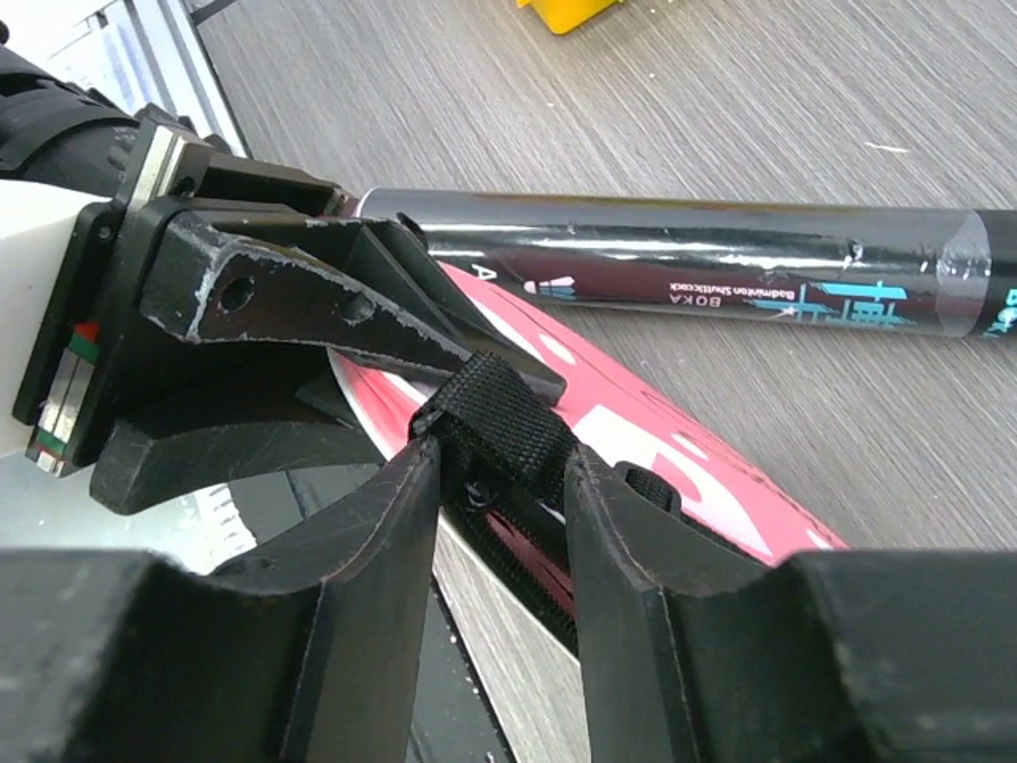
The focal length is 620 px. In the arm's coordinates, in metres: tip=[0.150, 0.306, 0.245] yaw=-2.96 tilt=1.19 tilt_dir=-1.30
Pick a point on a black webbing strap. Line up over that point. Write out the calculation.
Black webbing strap: pixel (502, 437)
Going straight down, the gripper lands at: (499, 455)
Offset right in the image ≈ 0.003 m
Offset up in the image ≈ 0.004 m
Image right, in the arm's axes = (cos(yaw), sin(yaw)) = (cos(-2.96), sin(-2.96)) = (-0.984, -0.181)
Image up, in the arm's axes = (-sin(yaw), cos(yaw)) = (0.181, -0.984)
Move = offset right × image right + offset up × image up = 0.003 × (-0.984, -0.181) + 0.004 × (0.181, -0.984) = (-0.002, -0.004) m
Target = tip + move = (0.150, 0.306) + (-0.002, -0.004) = (0.148, 0.302) m
Length of the move = √((-0.002)² + (-0.004)²) = 0.004 m
Already lined up (within 0.02 m)? 0.004 < 0.02, so yes
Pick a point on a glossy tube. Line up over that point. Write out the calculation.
Glossy tube: pixel (924, 271)
Going straight down, the gripper lands at: (499, 455)
Offset right in the image ≈ 0.169 m
Offset up in the image ≈ 0.114 m
Image right, in the arm's axes = (cos(yaw), sin(yaw)) = (cos(-2.96), sin(-2.96)) = (-0.984, -0.181)
Image up, in the arm's axes = (-sin(yaw), cos(yaw)) = (0.181, -0.984)
Move = offset right × image right + offset up × image up = 0.169 × (-0.984, -0.181) + 0.114 × (0.181, -0.984) = (-0.146, -0.143) m
Target = tip + move = (0.150, 0.306) + (-0.146, -0.143) = (0.004, 0.163) m
Length of the move = √((-0.146)² + (-0.143)²) = 0.204 m
Already lined up (within 0.02 m)? 0.204 ≥ 0.02, so no
